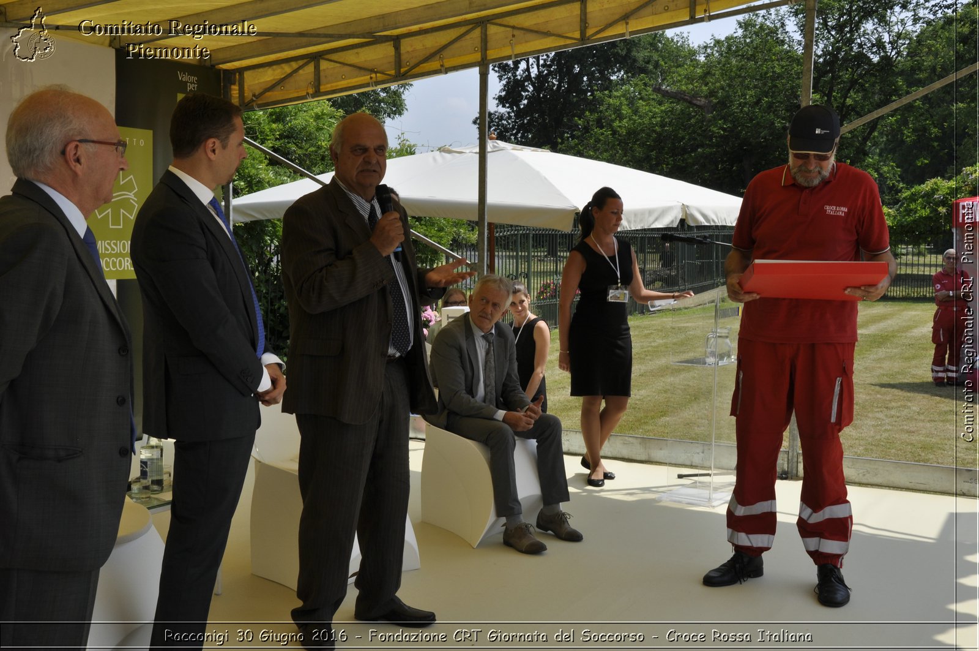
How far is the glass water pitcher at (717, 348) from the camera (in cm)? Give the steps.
Edge pixels: (719, 327), (719, 365)
Real size ≈ 22.5 cm
Size in the image = 365 - 327 = 38 px
Focal length ≈ 870 px
Depth = focal length * real size / size in the image = 870 * 22.5 / 38 = 515.1 cm
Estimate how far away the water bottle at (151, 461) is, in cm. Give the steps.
Edge pixels: (151, 437), (151, 493)
Real size ≈ 26.8 cm
Size in the image = 493 - 437 = 56 px
Depth = focal length * real size / size in the image = 870 * 26.8 / 56 = 416.4 cm
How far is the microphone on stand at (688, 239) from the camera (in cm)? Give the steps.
Edge pixels: (660, 237), (708, 240)
Real size ≈ 26.1 cm
Size in the image = sqrt((708 - 660)^2 + (240 - 237)^2) = 48 px
Depth = focal length * real size / size in the image = 870 * 26.1 / 48 = 473.1 cm
